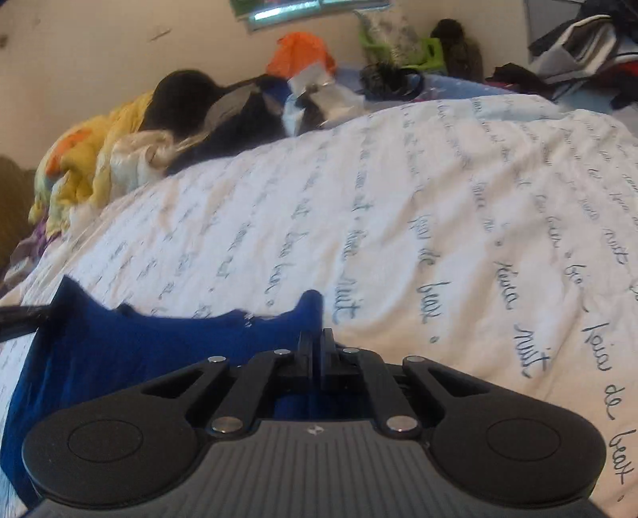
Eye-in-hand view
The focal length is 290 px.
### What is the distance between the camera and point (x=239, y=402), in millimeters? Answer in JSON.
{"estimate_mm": 64}

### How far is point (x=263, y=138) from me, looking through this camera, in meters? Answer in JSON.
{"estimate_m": 0.615}

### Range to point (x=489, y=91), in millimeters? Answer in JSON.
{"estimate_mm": 470}

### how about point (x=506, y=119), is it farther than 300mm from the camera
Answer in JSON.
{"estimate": true}

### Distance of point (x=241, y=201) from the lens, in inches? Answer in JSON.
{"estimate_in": 15.7}

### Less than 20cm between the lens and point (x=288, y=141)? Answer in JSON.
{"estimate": false}

